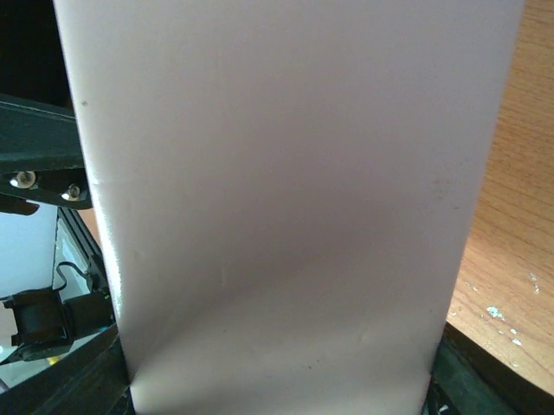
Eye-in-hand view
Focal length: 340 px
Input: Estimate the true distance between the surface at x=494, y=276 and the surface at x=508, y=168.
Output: Just about 58 mm.
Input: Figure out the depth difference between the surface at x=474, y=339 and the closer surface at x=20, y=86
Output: 75 mm.
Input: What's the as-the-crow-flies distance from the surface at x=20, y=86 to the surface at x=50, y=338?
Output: It comes to 435 mm.
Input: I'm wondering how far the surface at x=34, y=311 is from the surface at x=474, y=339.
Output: Around 497 mm.
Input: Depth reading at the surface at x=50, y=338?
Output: 434 mm.
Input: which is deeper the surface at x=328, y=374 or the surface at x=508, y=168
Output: The surface at x=508, y=168 is the farther one.
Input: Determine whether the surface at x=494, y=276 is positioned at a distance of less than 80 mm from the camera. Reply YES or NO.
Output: NO
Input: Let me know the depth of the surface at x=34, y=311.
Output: I'd estimate 435 mm.
